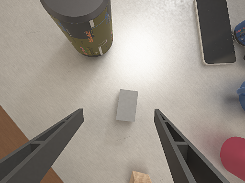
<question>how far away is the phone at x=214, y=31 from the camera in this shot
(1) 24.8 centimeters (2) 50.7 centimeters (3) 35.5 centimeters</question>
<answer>(1) 24.8 centimeters</answer>
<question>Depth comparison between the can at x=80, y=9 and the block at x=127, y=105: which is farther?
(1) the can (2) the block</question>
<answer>(2) the block</answer>
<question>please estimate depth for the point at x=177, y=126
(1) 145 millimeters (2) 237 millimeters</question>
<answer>(2) 237 millimeters</answer>
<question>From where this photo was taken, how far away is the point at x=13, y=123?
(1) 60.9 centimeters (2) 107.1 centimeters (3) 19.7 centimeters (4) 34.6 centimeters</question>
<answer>(2) 107.1 centimeters</answer>
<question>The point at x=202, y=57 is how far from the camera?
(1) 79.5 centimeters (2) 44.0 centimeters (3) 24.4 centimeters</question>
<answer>(3) 24.4 centimeters</answer>
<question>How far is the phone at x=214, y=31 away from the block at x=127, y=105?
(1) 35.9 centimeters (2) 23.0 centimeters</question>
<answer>(2) 23.0 centimeters</answer>
